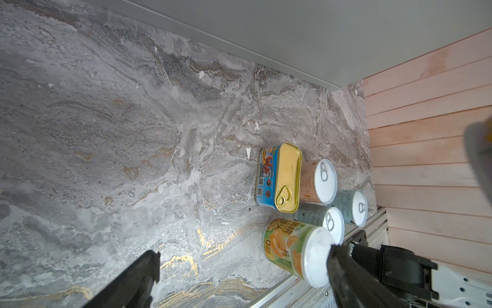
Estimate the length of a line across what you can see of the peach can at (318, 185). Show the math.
Actual size: about 7.0 cm
Opposite edges: (318, 160), (318, 203)
Size in the image = 203 - 160 = 43 px
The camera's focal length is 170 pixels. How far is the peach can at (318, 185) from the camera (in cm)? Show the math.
Depth = focal length * actual size / size in the image = 170 * 7.0 / 43 = 27.7 cm
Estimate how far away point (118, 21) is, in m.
0.196
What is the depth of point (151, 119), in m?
0.208
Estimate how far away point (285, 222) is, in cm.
28.7
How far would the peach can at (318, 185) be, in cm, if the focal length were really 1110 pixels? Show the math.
Depth = focal length * actual size / size in the image = 1110 * 7.0 / 43 = 180.7 cm
